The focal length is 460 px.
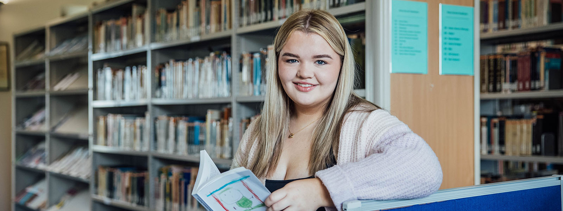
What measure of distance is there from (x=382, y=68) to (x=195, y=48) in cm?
189

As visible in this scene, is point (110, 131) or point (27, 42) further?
point (27, 42)

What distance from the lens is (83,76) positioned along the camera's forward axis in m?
4.14

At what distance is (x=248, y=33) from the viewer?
8.39ft

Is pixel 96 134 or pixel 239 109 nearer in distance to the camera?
pixel 239 109

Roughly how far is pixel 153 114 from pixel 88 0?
2238 millimetres

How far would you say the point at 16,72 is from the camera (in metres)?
4.81

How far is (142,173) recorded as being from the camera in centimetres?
338

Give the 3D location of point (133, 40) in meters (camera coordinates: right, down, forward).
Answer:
(-1.11, -0.49, 3.44)

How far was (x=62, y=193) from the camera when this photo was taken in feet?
14.0

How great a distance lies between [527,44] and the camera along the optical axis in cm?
305

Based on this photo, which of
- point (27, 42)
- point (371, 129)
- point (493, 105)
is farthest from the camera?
point (27, 42)

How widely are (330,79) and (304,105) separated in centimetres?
12

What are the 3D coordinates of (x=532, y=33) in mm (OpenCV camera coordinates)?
(1504, -434, 2746)

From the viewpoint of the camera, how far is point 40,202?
4426mm

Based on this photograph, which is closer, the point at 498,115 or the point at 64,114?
the point at 498,115

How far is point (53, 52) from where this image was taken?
4.20 m

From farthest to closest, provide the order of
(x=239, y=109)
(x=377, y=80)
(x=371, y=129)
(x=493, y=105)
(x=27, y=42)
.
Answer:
(x=27, y=42), (x=493, y=105), (x=239, y=109), (x=377, y=80), (x=371, y=129)

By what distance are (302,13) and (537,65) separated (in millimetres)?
2069

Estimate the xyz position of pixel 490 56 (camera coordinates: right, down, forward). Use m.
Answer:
(1.34, -0.32, 2.94)

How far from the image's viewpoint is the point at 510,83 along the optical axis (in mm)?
2857

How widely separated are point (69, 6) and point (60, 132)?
118 cm

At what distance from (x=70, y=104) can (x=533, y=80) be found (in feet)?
12.7
